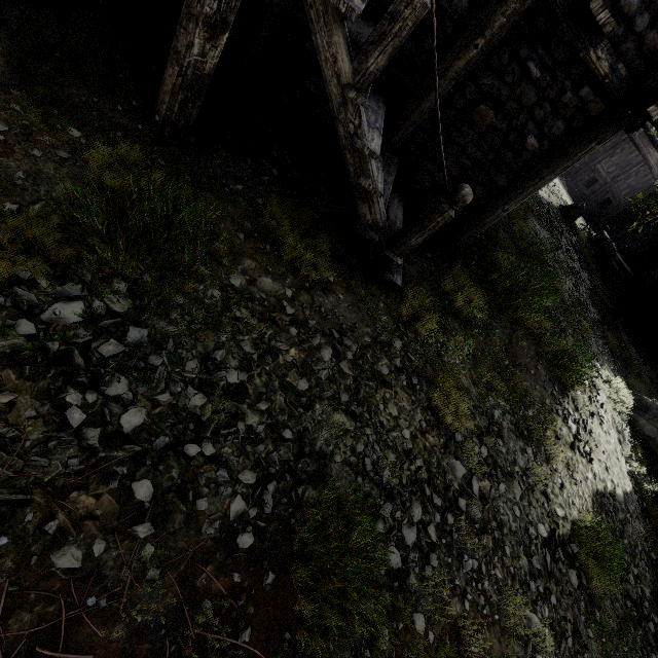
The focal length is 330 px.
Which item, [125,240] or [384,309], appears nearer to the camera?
[125,240]

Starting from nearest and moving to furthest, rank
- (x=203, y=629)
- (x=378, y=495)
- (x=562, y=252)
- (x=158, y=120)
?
(x=203, y=629) → (x=378, y=495) → (x=158, y=120) → (x=562, y=252)

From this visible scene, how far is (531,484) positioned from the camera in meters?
5.58

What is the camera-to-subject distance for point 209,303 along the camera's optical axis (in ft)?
10.9

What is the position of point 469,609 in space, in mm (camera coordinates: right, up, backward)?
(1595, -3185, -3740)

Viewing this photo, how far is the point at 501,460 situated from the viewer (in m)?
5.44

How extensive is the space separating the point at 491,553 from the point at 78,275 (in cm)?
571

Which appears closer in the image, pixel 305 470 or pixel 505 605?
pixel 305 470

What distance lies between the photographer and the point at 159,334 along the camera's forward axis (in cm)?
300

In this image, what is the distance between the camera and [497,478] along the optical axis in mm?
5148

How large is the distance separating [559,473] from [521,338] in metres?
2.71

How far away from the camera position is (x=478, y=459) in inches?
194

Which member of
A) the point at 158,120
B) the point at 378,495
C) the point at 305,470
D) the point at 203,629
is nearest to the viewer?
the point at 203,629

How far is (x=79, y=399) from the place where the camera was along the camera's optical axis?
2.43m

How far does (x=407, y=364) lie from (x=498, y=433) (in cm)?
228

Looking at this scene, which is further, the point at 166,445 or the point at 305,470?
the point at 305,470

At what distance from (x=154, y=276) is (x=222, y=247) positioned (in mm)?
835

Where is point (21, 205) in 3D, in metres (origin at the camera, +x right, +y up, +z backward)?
(-2.60, 1.05, -2.78)

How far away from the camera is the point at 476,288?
686 centimetres

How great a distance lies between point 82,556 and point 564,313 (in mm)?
11662

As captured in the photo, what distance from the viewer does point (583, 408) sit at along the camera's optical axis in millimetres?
7430

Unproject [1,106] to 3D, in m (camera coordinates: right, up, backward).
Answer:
(-3.03, 2.06, -3.04)

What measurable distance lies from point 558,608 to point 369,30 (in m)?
8.55
